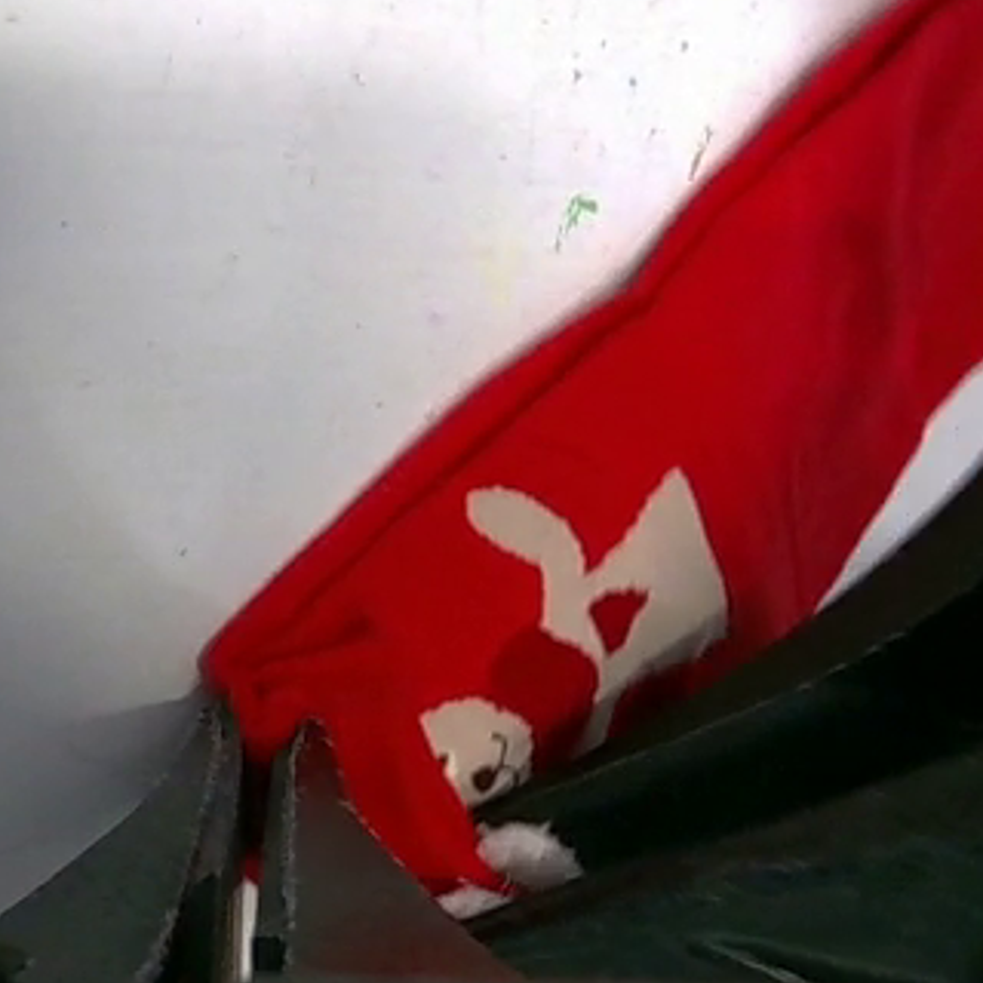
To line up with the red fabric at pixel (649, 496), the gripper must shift right.
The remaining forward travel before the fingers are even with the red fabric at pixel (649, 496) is 49 mm.
